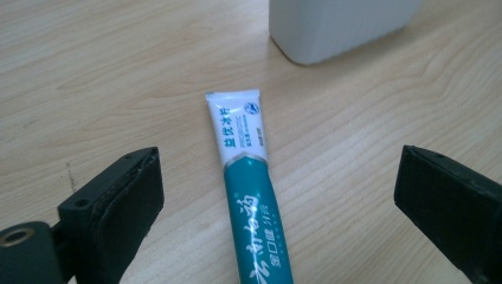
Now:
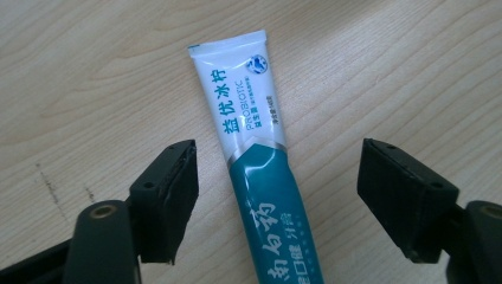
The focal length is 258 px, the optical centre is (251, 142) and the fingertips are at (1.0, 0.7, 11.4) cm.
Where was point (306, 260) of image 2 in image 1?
[276, 243]
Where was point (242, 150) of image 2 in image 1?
[235, 159]
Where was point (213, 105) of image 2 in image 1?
[218, 129]
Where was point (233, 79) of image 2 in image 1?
[235, 115]
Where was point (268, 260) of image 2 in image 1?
[247, 238]
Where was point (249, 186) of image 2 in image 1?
[237, 183]
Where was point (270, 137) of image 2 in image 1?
[257, 154]
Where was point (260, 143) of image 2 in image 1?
[250, 157]
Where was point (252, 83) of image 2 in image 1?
[247, 119]
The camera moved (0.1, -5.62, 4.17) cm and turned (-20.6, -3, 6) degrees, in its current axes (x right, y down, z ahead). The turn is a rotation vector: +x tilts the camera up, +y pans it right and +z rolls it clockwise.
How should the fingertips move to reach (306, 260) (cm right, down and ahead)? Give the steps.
In image 1: (276, 243)
Lens distortion: small
Corrected for the turn = (276, 243) rotated by (20.6, 3, -6) degrees = (293, 142)
Disparity in y = 142 - 260 = -118 px
Pixels from centre = 142 - 142 = 0 px
Depth = (focal length * move down - pixels from centre * move ahead) / disparity = (258 * (-5.62) - 0 * 4.17) / (-118) = (-1449.96 - 0) / (-118) = -1449.96 / (-118) = 12.3 cm
Right of the camera = (x - centre x) * depth / focal length = (306 - 251) * 12.3 / 258 = 2.6 cm
Down from the camera = (y - centre y) * depth / focal length = (260 - 142) * 12.3 / 258 = 5.6 cm
Offset = (right, down, depth) - fingertips = (2.6, 5.6, 12.3) - (1.0, 0.7, 11.4) = (1.6, 4.9, 0.9) cm
Between the fingers? no
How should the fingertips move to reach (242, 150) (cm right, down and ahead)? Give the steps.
In image 1: (235, 159)
Lens distortion: small
Corrected for the turn = (235, 159) rotated by (20.6, 3, -6) degrees = (245, 65)
Disparity in y = 65 - 150 = -85 px
Pixels from centre = 65 - 142 = -77 px
Depth = (focal length * move down - pixels from centre * move ahead) / disparity = (258 * (-5.62) - (-77) * 4.17) / (-85) = (-1449.96 - (-321.09)) / (-85) = -1128.87 / (-85) = 13.3 cm
Right of the camera = (x - centre x) * depth / focal length = (242 - 251) * 13.3 / 258 = -0.5 cm
Down from the camera = (y - centre y) * depth / focal length = (150 - 142) * 13.3 / 258 = 0.4 cm
Offset = (right, down, depth) - fingertips = (-0.5, 0.4, 13.3) - (1.0, 0.7, 11.4) = (-1.5, -0.3, 1.9) cm
Between the fingers? no
